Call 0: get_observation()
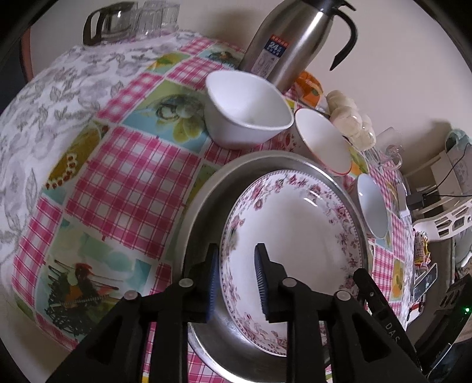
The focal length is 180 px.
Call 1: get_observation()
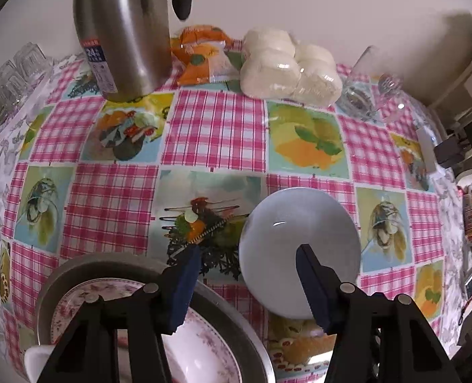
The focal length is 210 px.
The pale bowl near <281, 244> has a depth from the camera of 7.6 inches.
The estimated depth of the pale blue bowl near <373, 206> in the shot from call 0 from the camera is 10.6 inches.
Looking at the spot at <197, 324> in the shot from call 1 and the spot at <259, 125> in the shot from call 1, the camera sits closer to the spot at <197, 324> in the shot from call 1.
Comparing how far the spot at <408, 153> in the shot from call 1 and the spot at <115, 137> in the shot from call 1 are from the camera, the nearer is the spot at <115, 137> in the shot from call 1.
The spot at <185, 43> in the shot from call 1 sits 10.3 inches from the camera.
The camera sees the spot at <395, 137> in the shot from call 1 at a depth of 11.7 inches.
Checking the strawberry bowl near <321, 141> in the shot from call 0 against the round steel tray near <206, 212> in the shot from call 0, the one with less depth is the round steel tray.
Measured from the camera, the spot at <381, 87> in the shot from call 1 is 8.8 inches away.
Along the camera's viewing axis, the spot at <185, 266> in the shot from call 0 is 4.1 inches out.
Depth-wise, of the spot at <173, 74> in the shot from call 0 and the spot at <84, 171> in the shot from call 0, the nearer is the spot at <84, 171> in the shot from call 0.
